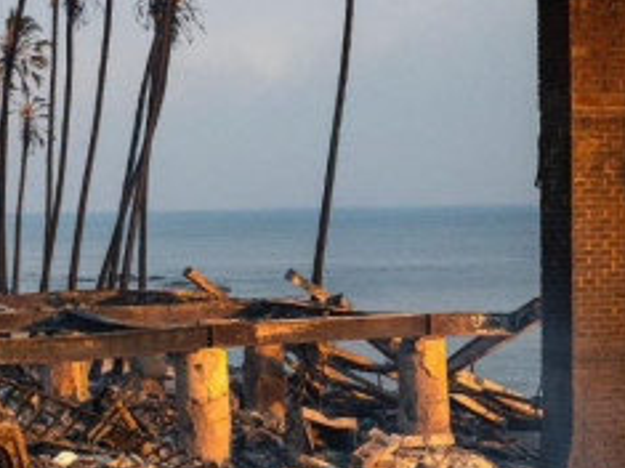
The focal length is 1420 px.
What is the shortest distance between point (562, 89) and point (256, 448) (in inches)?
390

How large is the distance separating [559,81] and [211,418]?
24.1 ft

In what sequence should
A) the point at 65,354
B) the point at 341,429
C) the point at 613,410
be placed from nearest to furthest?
1. the point at 613,410
2. the point at 65,354
3. the point at 341,429

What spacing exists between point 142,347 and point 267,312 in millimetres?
5369

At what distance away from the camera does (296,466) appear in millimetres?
19638

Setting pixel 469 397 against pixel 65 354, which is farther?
pixel 469 397

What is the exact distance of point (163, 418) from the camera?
2179cm

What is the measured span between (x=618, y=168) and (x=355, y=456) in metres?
6.78

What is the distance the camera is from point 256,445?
2167cm

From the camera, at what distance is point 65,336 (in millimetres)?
17031

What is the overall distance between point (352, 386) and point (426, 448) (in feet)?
15.2

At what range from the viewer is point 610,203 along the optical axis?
530 inches

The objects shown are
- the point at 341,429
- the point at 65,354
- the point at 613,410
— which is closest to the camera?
the point at 613,410

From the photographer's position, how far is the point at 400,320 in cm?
2011

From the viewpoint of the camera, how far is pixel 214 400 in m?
18.5

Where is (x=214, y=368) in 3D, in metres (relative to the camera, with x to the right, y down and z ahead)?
(-1.29, 1.76, 18.47)

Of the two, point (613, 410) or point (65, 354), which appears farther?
point (65, 354)

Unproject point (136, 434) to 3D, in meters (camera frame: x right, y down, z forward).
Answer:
(-2.12, 2.42, 16.94)

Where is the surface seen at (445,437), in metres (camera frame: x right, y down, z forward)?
(1.93, 2.98, 20.91)

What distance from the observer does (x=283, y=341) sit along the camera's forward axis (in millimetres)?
18921

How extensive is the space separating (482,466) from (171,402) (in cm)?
574

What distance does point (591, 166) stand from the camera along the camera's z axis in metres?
13.4
